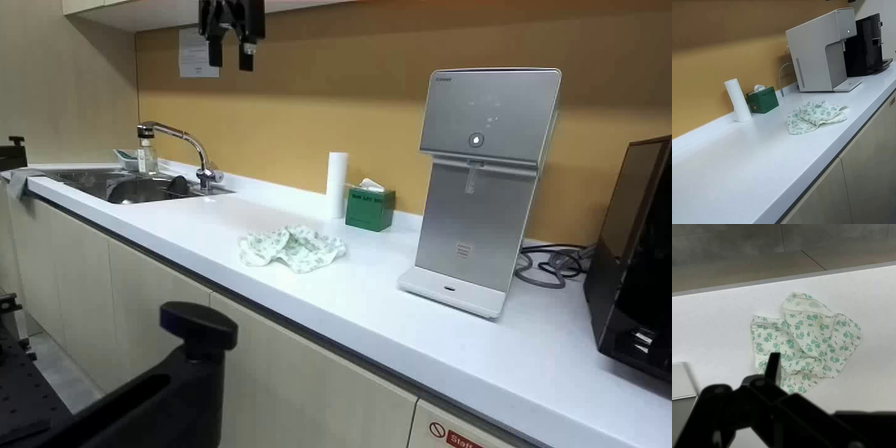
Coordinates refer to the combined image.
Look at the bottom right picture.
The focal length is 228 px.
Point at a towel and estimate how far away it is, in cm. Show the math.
Position in the image: (809, 331)
Edge pixels: (757, 314), (842, 370)
Size in the image = √((842 − 757)² + (370 − 314)²) = 102 px
True size ≈ 26.3 cm
Depth = focal length × true size ÷ size in the image = 228 × 26.3 ÷ 102 = 58.8 cm
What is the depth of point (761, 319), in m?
0.52
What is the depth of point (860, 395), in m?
0.66
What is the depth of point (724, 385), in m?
0.11
